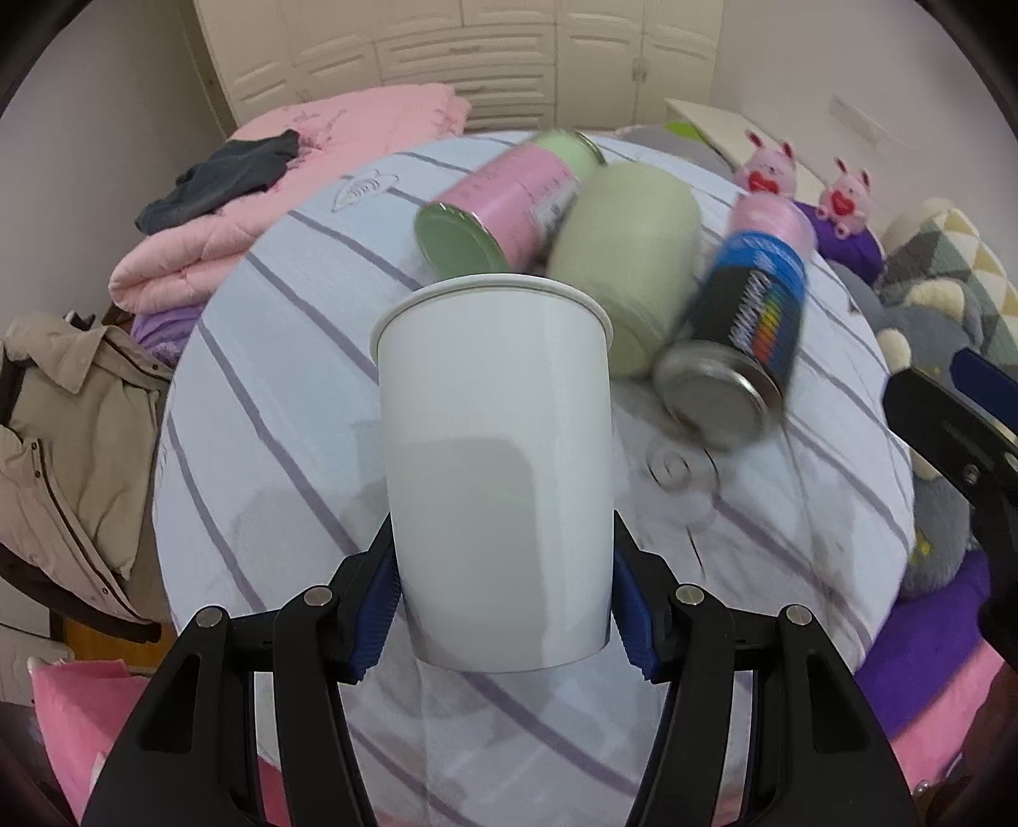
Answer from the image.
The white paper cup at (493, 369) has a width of 5 centimeters.
